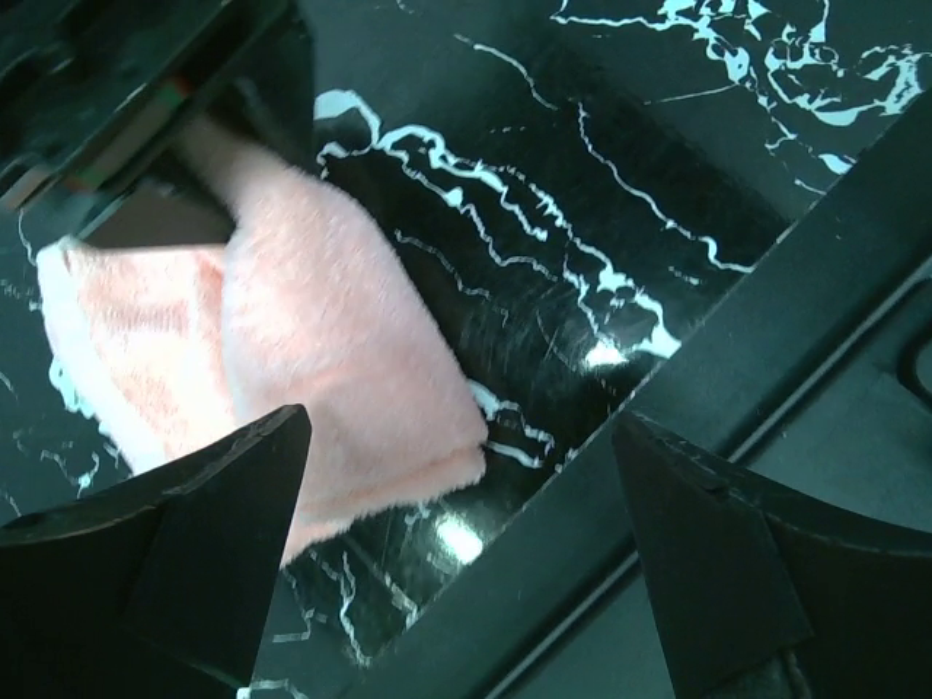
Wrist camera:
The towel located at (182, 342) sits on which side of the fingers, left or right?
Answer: left
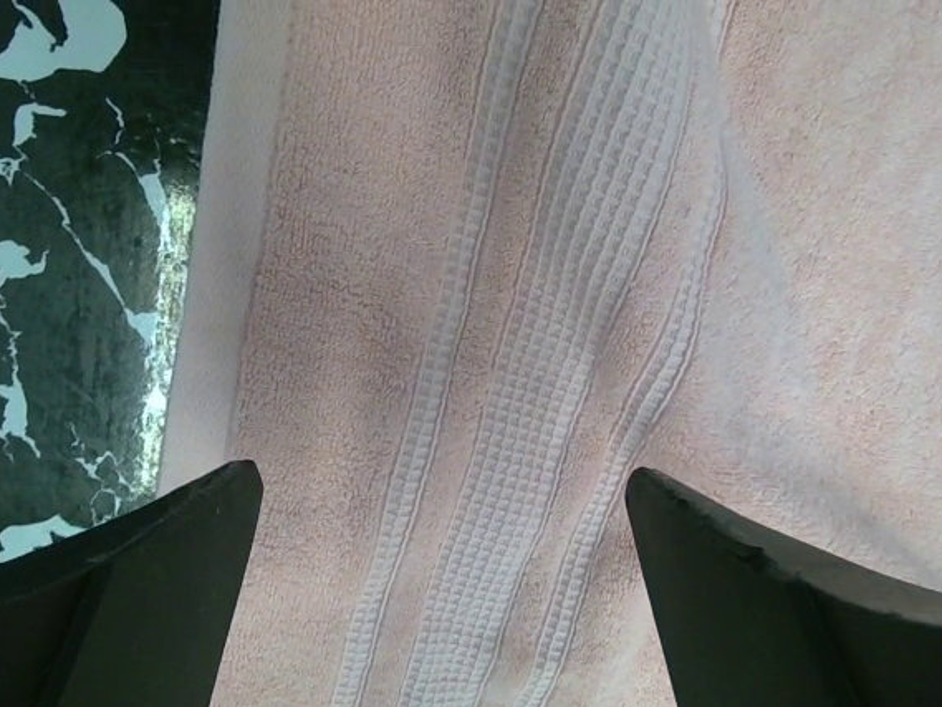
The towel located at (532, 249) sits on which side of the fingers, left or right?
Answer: right
